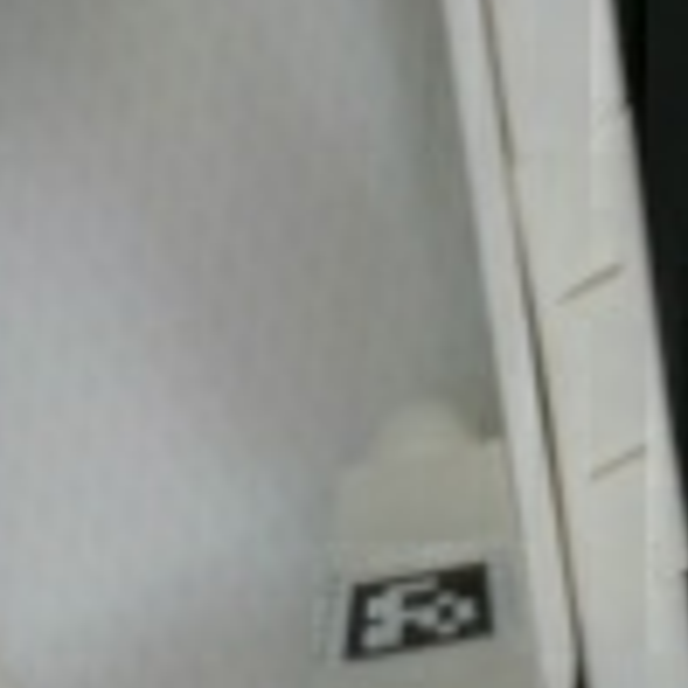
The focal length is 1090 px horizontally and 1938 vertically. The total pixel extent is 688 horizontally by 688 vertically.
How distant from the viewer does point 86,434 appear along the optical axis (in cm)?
23.2

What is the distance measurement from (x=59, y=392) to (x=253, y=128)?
0.050 m

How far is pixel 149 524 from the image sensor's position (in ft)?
0.765

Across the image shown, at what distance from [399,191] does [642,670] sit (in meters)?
0.072

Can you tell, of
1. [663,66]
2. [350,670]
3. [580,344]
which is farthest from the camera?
[663,66]

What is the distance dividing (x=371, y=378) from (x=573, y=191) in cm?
5.2

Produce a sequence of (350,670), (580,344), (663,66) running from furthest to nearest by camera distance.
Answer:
(663,66)
(580,344)
(350,670)

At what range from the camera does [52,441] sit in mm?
233

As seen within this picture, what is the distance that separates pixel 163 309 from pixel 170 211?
0.037ft

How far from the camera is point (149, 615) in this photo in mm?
235

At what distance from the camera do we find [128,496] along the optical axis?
23.3cm

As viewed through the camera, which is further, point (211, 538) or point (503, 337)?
point (211, 538)

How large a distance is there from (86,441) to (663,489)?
0.116 metres

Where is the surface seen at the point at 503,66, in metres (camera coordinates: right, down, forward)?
(0.028, -0.028, 0.193)

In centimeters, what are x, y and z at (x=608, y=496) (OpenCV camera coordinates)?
(4.9, 1.6, 20.1)

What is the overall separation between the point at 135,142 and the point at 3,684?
6.9 cm

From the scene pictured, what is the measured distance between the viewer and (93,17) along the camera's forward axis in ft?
0.729

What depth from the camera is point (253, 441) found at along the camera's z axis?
23.0 centimetres

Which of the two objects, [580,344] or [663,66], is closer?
[580,344]

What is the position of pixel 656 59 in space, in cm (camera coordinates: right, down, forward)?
(6.3, -3.3, 21.8)

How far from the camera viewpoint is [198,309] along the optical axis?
0.227 meters

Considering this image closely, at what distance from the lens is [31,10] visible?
0.223 meters

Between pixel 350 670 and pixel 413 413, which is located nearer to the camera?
pixel 350 670
